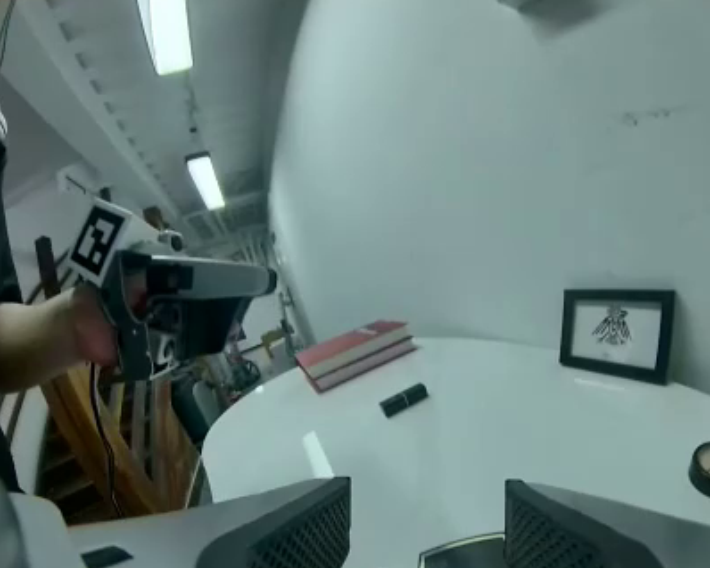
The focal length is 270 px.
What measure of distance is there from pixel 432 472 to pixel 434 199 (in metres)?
0.539

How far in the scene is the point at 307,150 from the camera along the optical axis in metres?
1.393

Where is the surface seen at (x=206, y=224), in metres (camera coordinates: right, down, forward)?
(-2.111, -0.900, 3.834)

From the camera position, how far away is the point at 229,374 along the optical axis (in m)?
3.461

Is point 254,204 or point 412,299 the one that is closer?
point 412,299

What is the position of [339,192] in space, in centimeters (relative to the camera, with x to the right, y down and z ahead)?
(-6.6, -37.0, 111.9)

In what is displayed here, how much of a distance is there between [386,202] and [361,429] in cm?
63.3

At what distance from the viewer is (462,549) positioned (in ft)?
0.352

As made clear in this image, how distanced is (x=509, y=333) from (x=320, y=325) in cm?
213.1

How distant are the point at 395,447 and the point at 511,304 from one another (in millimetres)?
334

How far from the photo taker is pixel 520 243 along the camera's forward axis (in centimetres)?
40.0

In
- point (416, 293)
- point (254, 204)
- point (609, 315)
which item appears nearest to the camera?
point (609, 315)

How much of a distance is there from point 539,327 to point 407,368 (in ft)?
0.868

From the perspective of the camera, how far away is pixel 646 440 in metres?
0.123

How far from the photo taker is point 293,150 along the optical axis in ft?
5.473

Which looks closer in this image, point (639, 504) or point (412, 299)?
point (639, 504)

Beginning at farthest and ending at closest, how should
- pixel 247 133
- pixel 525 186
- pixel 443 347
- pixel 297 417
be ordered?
pixel 247 133
pixel 443 347
pixel 297 417
pixel 525 186

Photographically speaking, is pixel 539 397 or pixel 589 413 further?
pixel 539 397

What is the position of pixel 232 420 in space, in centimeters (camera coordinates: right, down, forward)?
(-28.7, 28.7, 54.6)

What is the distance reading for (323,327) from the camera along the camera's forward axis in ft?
7.622

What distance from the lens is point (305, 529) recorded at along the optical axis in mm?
59

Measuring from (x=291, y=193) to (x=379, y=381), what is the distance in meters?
1.826

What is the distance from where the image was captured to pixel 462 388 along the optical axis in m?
0.356
